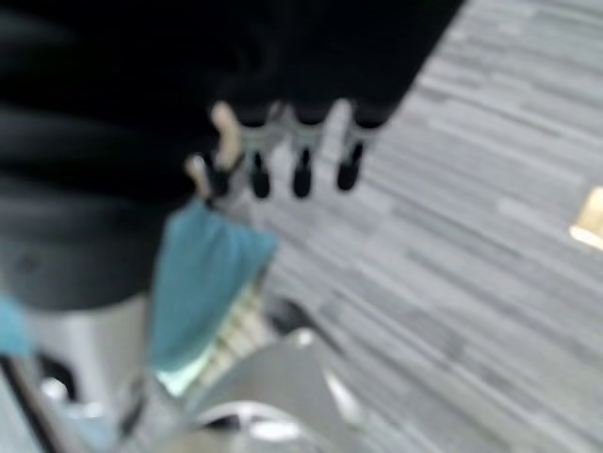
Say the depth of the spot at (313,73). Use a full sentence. The distance from the camera to the spot at (313,73) is 7.0 cm.
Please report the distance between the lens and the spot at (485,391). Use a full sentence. The photo places the spot at (485,391) at a depth of 49.4 cm.
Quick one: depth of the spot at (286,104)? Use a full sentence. The camera's distance to the spot at (286,104) comes out to 8.3 cm.
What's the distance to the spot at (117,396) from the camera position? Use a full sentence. Seen from the camera, the spot at (117,396) lies at a depth of 14.9 cm.
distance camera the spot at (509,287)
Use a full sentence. The distance between the lens and the spot at (509,287) is 54.2 cm.
